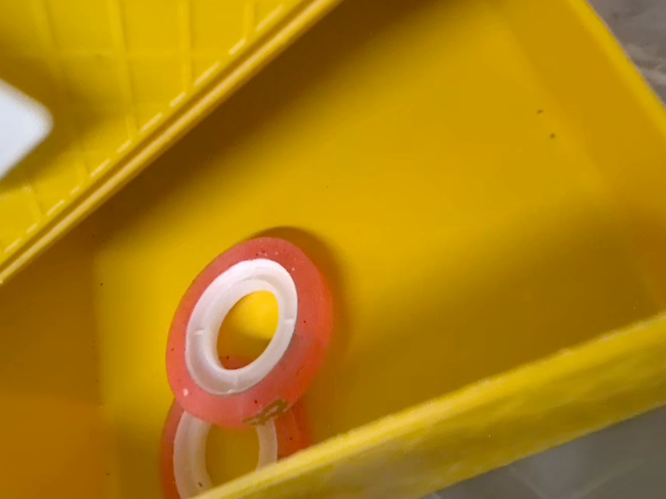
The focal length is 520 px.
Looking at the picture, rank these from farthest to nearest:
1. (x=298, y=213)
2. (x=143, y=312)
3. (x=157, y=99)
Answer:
1. (x=143, y=312)
2. (x=298, y=213)
3. (x=157, y=99)

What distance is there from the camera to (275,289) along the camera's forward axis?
0.513ft

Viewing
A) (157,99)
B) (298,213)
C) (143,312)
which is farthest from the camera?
(143,312)

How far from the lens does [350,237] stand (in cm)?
15.7

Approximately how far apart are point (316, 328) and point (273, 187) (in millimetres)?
56

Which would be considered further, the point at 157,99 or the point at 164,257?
the point at 164,257

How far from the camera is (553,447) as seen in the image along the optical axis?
4.43 inches

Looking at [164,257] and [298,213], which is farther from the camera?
[164,257]

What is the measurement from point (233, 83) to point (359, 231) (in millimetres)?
69

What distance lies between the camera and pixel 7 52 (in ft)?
0.27

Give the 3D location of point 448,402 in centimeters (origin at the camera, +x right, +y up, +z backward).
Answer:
(1.6, -1.9, -6.9)

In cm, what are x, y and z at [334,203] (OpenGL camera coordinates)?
(0.1, 1.3, -16.4)

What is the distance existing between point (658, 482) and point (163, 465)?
0.442ft

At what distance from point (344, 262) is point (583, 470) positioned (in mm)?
79

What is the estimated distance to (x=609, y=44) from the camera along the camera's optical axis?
0.08 meters

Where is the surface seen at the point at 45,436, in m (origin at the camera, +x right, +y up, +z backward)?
(-0.098, -0.060, -0.173)

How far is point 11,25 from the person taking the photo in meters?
0.08

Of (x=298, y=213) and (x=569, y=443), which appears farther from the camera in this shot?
(x=298, y=213)

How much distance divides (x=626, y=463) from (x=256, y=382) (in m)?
0.09

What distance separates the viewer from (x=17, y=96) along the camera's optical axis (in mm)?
81

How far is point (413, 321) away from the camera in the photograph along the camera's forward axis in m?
0.14

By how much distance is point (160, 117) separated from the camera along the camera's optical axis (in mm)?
98

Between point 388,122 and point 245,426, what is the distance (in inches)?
3.75
